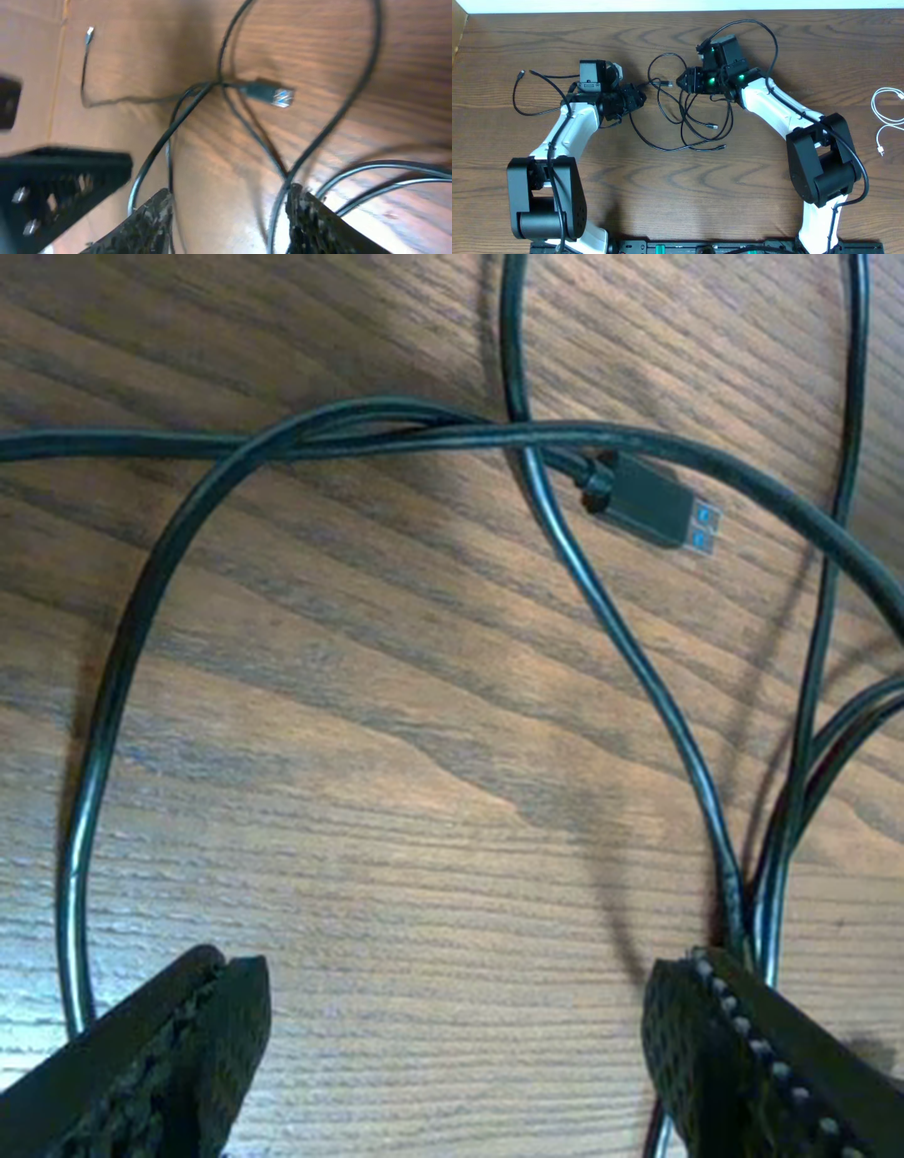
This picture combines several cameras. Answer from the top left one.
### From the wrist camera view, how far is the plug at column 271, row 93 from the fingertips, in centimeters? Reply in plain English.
My estimate: 12.1 centimetres.

